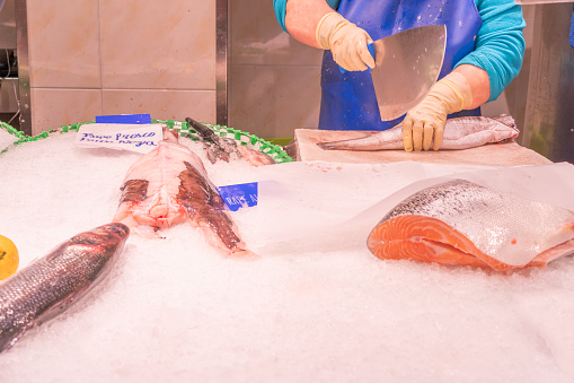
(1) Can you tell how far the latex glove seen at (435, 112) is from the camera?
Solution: 1.81 m.
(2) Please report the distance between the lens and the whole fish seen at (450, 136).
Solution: 1.82 m.
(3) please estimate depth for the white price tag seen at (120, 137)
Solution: 1.65 m.
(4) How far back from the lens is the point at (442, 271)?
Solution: 1.17 m.
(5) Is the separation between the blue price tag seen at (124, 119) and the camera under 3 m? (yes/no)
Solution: Yes.
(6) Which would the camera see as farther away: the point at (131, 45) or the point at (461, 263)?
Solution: The point at (131, 45).
